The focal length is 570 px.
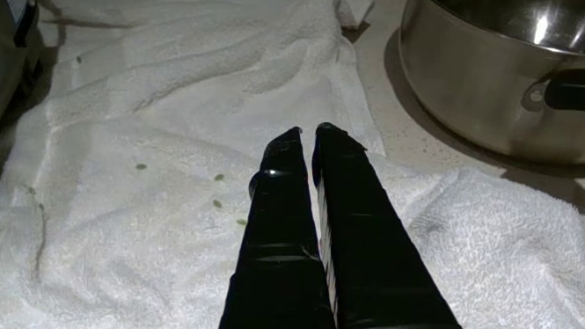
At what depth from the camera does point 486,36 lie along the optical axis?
377 mm

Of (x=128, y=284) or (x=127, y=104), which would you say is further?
(x=127, y=104)

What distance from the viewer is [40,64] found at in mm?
512

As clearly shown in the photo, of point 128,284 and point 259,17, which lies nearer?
point 128,284

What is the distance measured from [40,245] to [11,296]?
39mm

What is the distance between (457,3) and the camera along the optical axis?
1.704 ft

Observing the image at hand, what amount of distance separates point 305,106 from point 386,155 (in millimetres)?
88

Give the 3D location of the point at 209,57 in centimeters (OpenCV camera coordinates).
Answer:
(-7.4, -9.5, 50.9)

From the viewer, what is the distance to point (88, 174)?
0.413 meters

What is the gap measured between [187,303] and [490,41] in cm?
25.6

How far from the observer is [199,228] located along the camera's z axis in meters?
0.377

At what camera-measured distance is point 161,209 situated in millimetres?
388

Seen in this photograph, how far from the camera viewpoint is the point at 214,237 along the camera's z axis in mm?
371

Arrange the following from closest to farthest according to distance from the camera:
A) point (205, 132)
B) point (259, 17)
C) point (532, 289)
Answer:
point (532, 289)
point (205, 132)
point (259, 17)

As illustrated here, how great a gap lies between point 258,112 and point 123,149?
114 millimetres

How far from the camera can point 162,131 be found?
44.8cm

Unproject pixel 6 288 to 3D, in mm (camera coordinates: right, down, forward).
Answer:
(-175, 76, 339)
